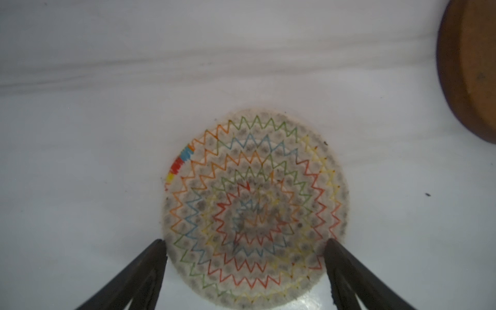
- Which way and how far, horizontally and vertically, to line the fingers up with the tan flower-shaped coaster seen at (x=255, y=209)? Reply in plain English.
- Depth aside, aligning with the tan flower-shaped coaster seen at (x=255, y=209) needs a move of 0.005m right and 0.020m up.
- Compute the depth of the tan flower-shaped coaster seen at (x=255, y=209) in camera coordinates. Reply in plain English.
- The tan flower-shaped coaster seen at (x=255, y=209) sits 0.094m from the camera.
